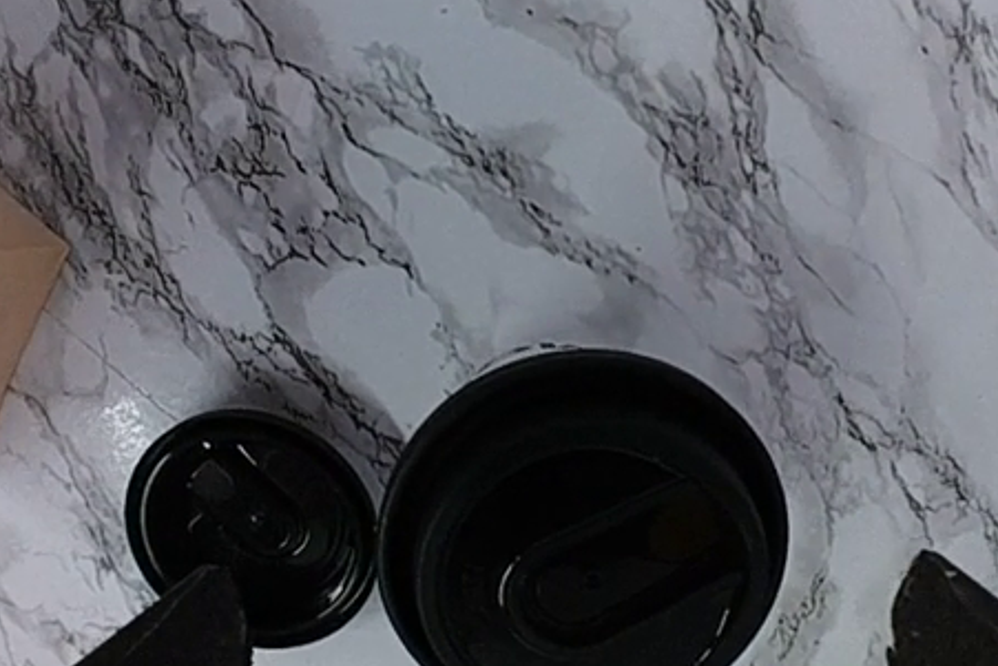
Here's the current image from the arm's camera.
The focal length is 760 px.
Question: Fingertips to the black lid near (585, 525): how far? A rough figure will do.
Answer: Roughly 0.04 metres

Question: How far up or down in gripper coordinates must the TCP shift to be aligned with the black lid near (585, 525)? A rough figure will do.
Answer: 0.02 metres down

